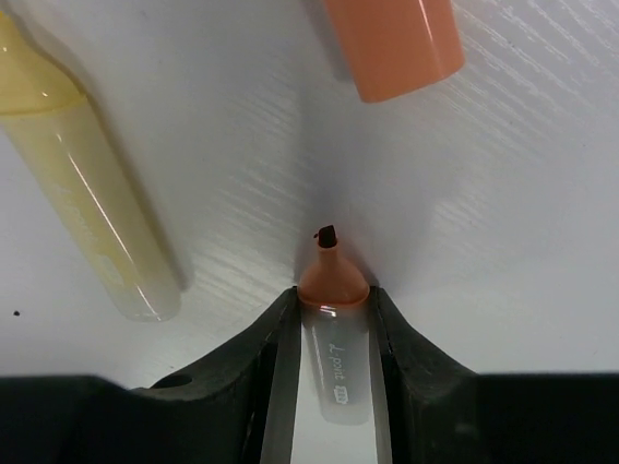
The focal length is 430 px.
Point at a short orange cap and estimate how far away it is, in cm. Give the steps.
Pixel: (394, 24)
Edges: (340, 41), (450, 4)
Span in pixels = sqrt((450 - 340)^2 + (41 - 4)^2) = 116 px
Real span: about 2.3 cm
Distance from the camera = focal length * real span / span in pixels = 430 * 2.3 / 116 = 8.5 cm
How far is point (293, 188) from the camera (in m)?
0.129
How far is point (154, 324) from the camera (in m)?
0.178
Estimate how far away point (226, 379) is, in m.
0.073
